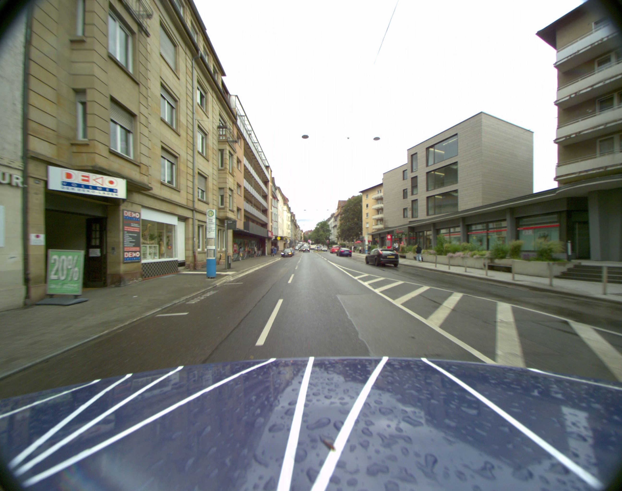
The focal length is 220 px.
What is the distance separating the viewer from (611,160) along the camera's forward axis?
44.2 feet

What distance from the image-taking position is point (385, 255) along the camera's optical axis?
16.4 metres

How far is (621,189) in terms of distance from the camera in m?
11.2

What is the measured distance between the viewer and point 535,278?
11.1m

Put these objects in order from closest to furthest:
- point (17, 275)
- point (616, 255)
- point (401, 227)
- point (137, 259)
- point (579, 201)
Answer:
point (17, 275)
point (137, 259)
point (616, 255)
point (579, 201)
point (401, 227)

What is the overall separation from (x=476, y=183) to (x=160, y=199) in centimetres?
3063

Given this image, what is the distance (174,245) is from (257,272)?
205 inches

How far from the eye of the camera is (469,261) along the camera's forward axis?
51.4ft

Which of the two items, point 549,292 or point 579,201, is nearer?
point 549,292

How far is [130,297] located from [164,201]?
564 cm

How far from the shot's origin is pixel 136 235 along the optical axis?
30.7 ft

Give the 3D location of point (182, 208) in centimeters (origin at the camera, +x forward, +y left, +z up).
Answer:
(1280, 759, 233)

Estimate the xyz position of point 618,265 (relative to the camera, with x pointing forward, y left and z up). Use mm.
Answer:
(10472, -14659, -843)

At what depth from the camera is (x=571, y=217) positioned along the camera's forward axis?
50.8 feet

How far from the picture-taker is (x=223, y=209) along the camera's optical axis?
1817cm

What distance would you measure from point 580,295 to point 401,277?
6166mm

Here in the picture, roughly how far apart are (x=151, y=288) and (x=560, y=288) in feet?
54.0

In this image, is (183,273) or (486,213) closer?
(183,273)

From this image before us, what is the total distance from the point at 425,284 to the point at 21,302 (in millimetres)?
13111

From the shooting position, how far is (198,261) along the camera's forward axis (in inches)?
584

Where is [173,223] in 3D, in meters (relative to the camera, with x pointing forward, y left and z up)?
(12.23, 7.79, 1.39)

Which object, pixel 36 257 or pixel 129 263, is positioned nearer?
pixel 36 257

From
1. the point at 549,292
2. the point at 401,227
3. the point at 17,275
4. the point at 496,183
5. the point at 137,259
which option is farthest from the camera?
the point at 401,227
